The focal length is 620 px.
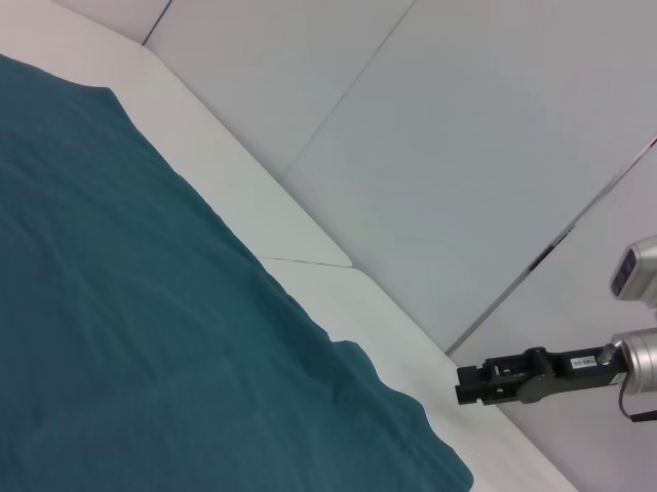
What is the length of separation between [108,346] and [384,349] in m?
0.38

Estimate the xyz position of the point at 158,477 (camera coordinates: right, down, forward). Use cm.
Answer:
(-8.4, 11.8, 32.7)

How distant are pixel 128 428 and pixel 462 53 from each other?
0.66 metres

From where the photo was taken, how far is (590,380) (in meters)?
0.57

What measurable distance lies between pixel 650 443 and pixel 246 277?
0.51m

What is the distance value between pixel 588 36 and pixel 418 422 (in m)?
0.49

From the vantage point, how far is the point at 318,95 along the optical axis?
0.93 metres

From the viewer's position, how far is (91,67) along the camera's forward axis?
2.646 feet

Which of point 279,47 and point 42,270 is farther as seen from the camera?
point 279,47

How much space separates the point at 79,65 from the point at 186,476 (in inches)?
23.98

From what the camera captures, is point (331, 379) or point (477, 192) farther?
point (477, 192)

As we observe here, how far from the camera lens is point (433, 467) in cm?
52.9

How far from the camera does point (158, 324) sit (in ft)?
1.44

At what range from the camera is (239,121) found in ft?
3.31

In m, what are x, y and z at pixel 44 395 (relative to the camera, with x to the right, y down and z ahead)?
(-0.140, 0.074, 0.320)

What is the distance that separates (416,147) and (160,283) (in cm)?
47.8

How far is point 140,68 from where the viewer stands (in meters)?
0.96

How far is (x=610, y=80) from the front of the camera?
73.0 cm

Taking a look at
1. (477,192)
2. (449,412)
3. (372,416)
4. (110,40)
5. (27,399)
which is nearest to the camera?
(27,399)

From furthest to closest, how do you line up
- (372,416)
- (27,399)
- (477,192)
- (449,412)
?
(477,192)
(449,412)
(372,416)
(27,399)

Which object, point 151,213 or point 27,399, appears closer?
point 27,399

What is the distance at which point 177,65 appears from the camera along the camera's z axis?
1072 mm

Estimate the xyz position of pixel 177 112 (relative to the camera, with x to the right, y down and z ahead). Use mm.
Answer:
(-208, -199, 905)
